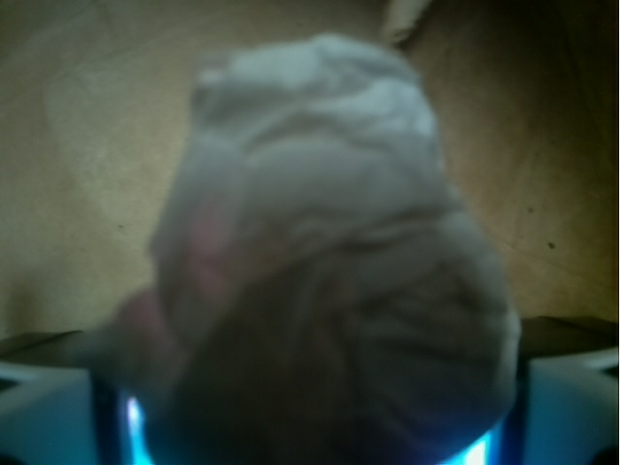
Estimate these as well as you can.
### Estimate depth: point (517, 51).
That's 76 mm.

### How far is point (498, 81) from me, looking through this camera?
It's about 75 mm away.

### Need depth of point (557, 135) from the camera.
About 74 mm from the camera.

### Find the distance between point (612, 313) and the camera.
Depth: 70 mm.

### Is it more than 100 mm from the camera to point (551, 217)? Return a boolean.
False

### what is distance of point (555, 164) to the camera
It's about 73 mm away.

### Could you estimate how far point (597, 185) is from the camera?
74 mm, roughly.

